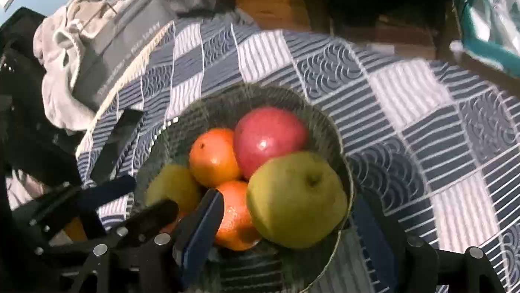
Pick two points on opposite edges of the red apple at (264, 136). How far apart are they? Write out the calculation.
Actual size ≈ 6.5 cm
Opposite edges: (234, 153), (298, 118)
Size in pixels = √((298 − 234)² + (153 − 118)²) = 73 px
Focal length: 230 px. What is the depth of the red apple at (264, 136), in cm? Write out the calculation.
Depth = focal length × actual size / size in pixels = 230 × 6.5 / 73 = 20.5 cm
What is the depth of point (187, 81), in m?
0.359
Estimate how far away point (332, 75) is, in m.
0.262
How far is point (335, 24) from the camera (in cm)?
75.6
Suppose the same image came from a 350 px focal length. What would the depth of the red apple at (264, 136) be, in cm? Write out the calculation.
Depth = focal length × actual size / size in pixels = 350 × 6.5 / 73 = 31.2 cm
